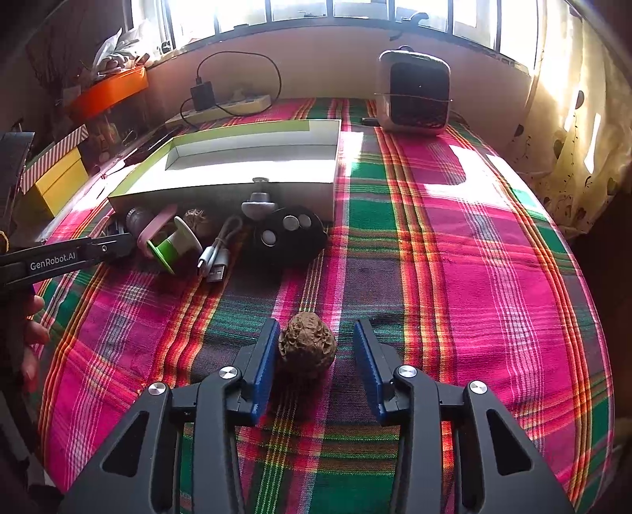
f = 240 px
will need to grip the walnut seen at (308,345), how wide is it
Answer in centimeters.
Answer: roughly 2.6 centimetres
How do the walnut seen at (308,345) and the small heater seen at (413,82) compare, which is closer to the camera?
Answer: the walnut
